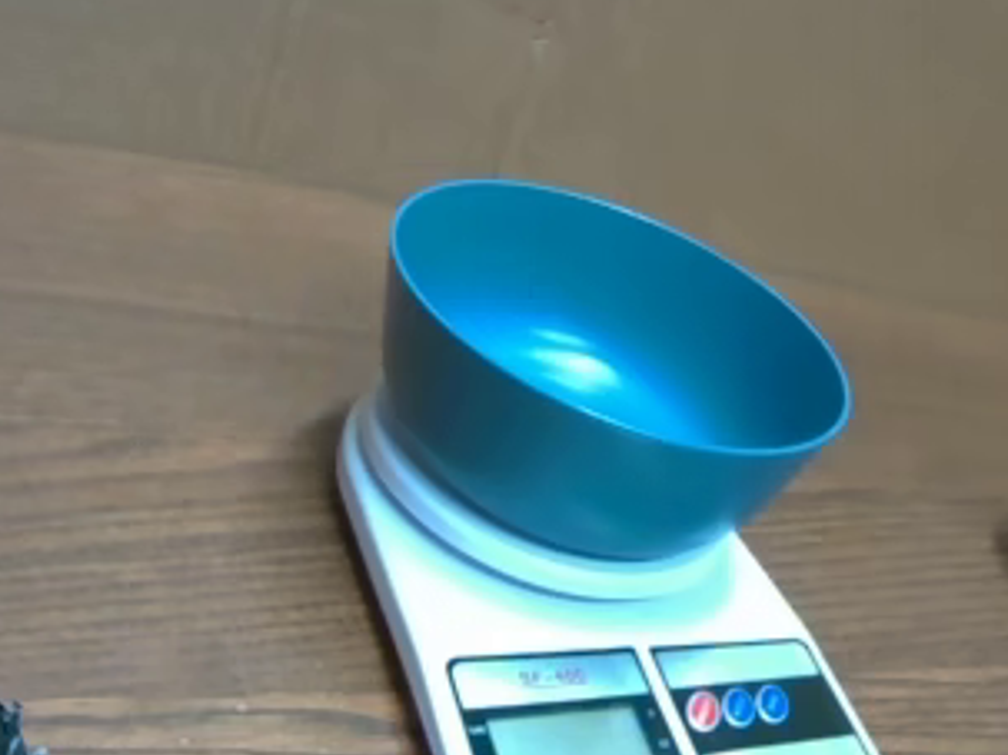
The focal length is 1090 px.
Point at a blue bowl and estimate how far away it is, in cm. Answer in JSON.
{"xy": [567, 434], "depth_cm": 30.9}
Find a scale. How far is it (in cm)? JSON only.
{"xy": [640, 723], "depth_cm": 32.6}
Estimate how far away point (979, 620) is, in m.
0.484
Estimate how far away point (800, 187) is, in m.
0.758
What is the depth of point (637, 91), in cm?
66.7
